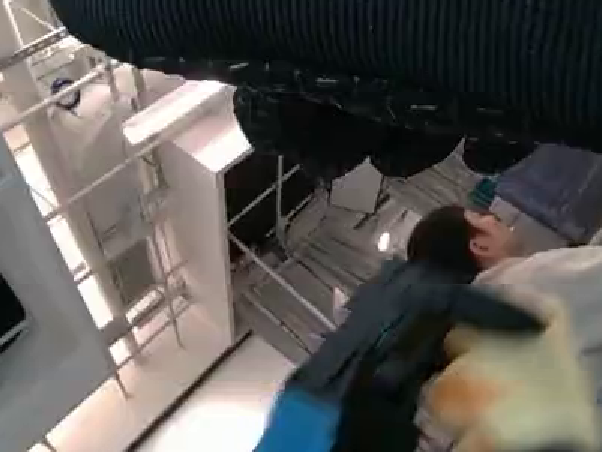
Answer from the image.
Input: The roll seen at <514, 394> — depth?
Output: I'd say 19.9 centimeters.
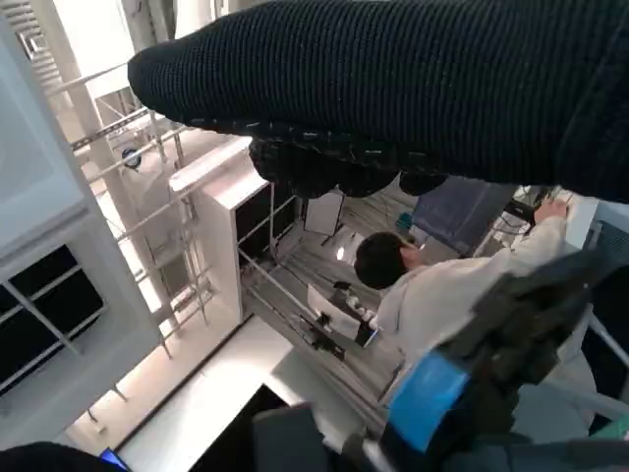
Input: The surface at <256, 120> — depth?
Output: I'd say 7.4 centimeters.
